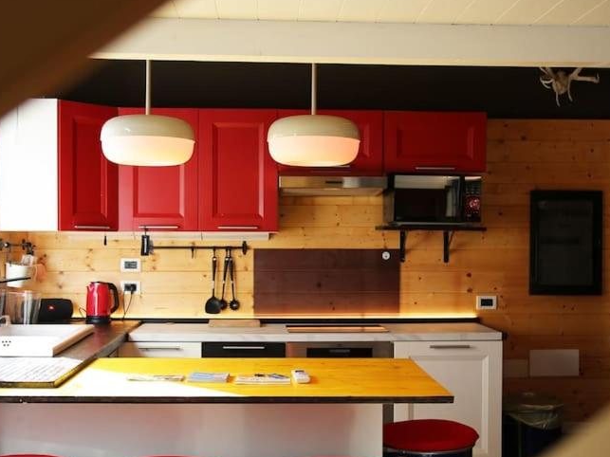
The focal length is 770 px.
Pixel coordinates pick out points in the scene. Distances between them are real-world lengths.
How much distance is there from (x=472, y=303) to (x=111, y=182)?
7.97 ft

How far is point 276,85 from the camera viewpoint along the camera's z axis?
4.95m

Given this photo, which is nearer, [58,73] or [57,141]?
[58,73]

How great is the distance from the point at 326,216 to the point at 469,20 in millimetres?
2044

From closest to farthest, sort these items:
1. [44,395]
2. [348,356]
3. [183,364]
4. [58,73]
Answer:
1. [58,73]
2. [44,395]
3. [183,364]
4. [348,356]

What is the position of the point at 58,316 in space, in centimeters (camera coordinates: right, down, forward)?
(-150, 54, 467)

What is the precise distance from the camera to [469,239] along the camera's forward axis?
16.7 ft

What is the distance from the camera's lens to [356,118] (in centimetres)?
462

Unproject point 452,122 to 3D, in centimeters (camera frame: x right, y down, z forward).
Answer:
(89, -63, 468)

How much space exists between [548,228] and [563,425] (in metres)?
1.28

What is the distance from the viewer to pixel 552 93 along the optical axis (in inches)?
200

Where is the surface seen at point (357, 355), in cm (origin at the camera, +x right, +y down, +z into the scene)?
(30, 73, 444)

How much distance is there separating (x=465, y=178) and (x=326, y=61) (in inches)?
63.8

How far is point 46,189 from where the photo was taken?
14.5 feet

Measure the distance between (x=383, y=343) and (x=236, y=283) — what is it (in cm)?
110

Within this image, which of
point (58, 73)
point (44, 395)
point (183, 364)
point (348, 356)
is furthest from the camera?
point (348, 356)

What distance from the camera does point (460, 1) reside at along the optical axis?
2.93 metres

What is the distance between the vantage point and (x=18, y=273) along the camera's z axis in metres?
4.47

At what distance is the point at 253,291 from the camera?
499 cm

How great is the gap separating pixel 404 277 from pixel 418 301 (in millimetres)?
183

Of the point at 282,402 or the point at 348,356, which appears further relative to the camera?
the point at 348,356

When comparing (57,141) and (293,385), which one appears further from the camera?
(57,141)

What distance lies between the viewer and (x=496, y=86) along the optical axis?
5049 mm
